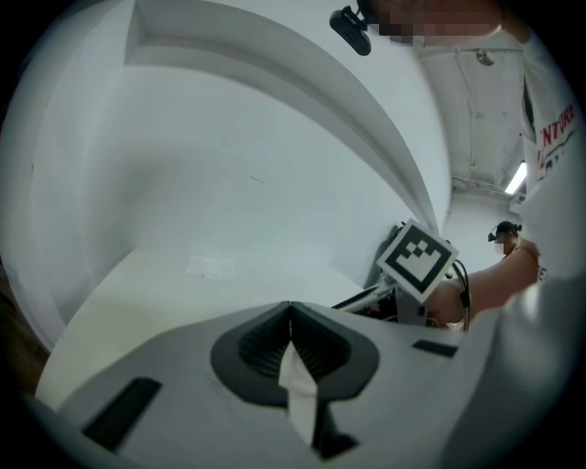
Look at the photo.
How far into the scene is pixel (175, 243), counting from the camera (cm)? Approximately 33.6cm
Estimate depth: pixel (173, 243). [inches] Approximately 13.1in
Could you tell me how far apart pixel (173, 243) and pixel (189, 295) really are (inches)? Approximately 7.8in
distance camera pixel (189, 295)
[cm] Approximately 23.4cm
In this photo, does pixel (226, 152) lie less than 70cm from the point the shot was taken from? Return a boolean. True
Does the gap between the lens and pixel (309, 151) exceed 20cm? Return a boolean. True
